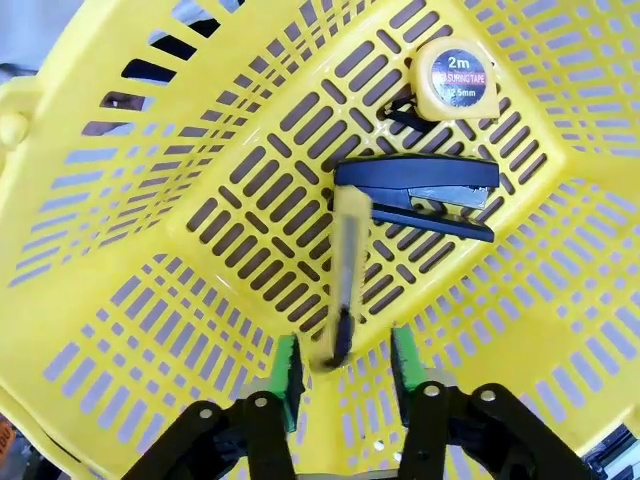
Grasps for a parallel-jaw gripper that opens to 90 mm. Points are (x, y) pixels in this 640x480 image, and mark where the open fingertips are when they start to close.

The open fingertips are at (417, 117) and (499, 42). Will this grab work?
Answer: No

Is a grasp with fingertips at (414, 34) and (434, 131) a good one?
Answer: No

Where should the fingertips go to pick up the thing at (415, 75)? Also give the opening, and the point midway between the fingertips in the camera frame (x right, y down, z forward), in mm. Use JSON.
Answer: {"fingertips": [[427, 31], [457, 131]], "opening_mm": 74, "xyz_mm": [86, -113, 223]}

